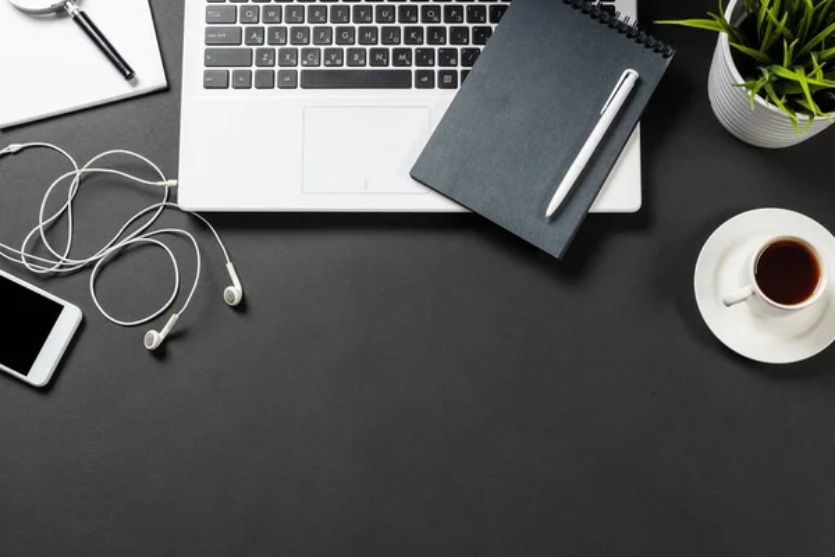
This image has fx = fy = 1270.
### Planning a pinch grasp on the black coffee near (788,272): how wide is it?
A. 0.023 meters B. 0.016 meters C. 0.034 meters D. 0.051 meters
D

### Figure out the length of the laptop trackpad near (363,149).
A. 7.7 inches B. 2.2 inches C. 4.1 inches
C

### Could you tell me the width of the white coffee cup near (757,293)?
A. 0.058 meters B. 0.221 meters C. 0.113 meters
A

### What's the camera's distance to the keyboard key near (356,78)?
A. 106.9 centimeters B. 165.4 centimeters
A

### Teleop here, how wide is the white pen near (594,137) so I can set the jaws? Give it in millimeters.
11 millimeters.

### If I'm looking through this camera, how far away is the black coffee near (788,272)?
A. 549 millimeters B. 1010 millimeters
B

